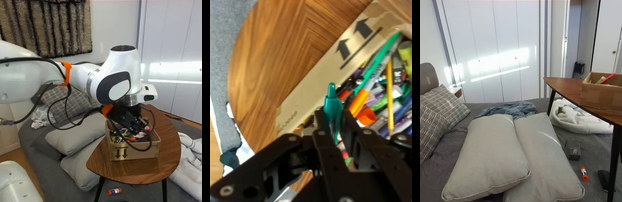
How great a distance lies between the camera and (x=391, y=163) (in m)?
0.095

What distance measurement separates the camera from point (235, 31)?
75.3cm

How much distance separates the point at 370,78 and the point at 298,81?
4.57 inches

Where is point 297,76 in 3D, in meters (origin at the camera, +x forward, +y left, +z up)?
(0.347, 0.023, 0.041)

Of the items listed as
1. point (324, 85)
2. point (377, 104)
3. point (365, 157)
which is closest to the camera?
point (365, 157)

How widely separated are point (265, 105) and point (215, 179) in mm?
2085

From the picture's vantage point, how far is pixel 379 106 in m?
0.343

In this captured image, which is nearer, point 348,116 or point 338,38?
point 348,116

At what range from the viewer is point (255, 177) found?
8.8 centimetres

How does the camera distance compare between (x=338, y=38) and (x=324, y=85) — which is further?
(x=338, y=38)

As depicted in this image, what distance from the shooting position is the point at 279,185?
0.107m

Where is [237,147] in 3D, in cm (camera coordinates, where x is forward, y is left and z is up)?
(116.1, 42.6, -26.7)

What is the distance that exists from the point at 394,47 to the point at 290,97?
17.4 cm

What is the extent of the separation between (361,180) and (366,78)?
8.87 inches

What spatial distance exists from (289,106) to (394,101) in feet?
0.559

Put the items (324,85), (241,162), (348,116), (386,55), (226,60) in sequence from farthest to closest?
(241,162) → (226,60) → (386,55) → (324,85) → (348,116)

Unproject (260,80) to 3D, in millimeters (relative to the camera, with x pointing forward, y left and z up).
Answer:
(344, 85, 36)

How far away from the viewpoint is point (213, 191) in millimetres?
77

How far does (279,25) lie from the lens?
295 mm

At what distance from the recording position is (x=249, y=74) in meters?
0.336

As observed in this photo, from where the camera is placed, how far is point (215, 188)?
80 millimetres

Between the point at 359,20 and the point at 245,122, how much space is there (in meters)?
0.271

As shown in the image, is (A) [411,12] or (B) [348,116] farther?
(A) [411,12]
